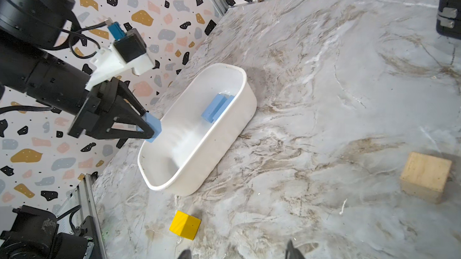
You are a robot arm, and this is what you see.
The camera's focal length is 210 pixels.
> Which direction, right or left, gets the yellow cube seen at (185,224) over to the tan wood block seen at (425,174)?
right
> Using the wrist camera's axes, express the position of the tan wood block seen at (425,174) relative to the short blue block seen at (218,100) as left/right, up/down and forward/back distances.
right by 20.9 cm / down by 10.6 cm / back by 26.8 cm
> which way does the tan wood block seen at (425,174) move in the image to get to the yellow cube seen at (185,224), up or down?
down
> Suppose the fingers open to 9 cm. Is the yellow cube seen at (185,224) narrow enough to slip between them?
yes
> If the robot picked up the yellow cube seen at (185,224) and carried it to the tan wood block seen at (425,174), would that object end up farther from the camera or closer to it than where it started?
closer
